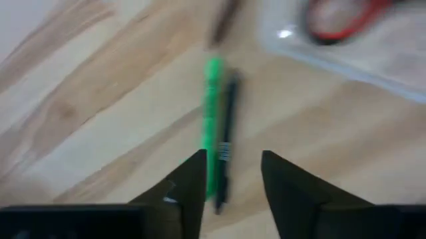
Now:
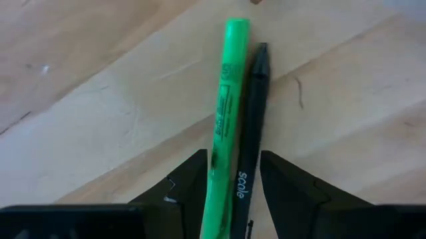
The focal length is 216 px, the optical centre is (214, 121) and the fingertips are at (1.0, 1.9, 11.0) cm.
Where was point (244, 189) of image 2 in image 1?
[225, 154]
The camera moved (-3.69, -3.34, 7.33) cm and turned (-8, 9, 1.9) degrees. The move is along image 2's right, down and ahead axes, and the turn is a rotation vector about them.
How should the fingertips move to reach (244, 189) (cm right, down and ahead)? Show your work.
Same point in image 1: (225, 154)
Lens distortion: small
Corrected for the turn = (225, 154) rotated by (8, -9, -1.9) degrees = (192, 124)
Disparity in y = 124 - 189 = -65 px
Pixels from centre = 124 - 121 = 3 px
Depth = (focal length · move down - pixels from centre · move ahead) / disparity = (216 · (-3.34) - 3 · 7.33) / (-65) = (-721.44 - 21.99) / (-65) = -743.43 / (-65) = 11.4 cm
Right of the camera = (x - centre x) · depth / focal length = (244 - 214) · 11.4 / 216 = 1.6 cm
Down from the camera = (y - centre y) · depth / focal length = (189 - 121) · 11.4 / 216 = 3.6 cm
From the fingertips = (right, down, depth) - fingertips = (1.6, 3.6, 11.4) - (1.0, 1.9, 11.0) = (0.6, 1.7, 0.4) cm
Would closing now pinch that exact spot? maybe
